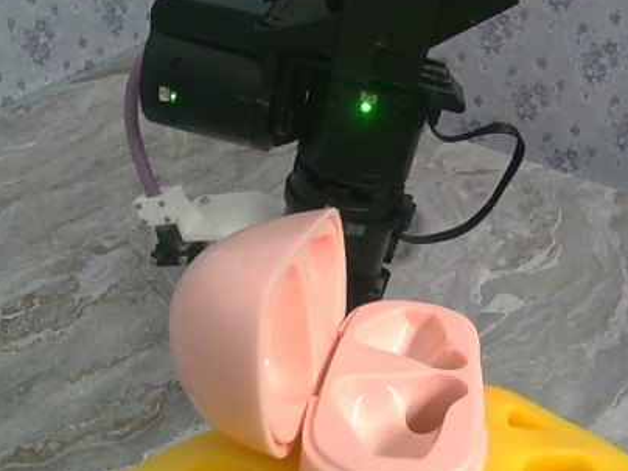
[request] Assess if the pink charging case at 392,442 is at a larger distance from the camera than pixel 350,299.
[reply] No.
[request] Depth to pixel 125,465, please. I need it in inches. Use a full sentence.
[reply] The distance between the lens and pixel 125,465 is 13 in.
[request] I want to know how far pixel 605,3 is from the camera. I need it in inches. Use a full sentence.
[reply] The depth of pixel 605,3 is 23 in.
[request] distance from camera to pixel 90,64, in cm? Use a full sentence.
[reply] Pixel 90,64 is at a depth of 74 cm.
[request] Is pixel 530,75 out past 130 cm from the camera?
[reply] No.
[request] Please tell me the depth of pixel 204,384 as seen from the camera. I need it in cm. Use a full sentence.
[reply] The estimated depth of pixel 204,384 from the camera is 7 cm.
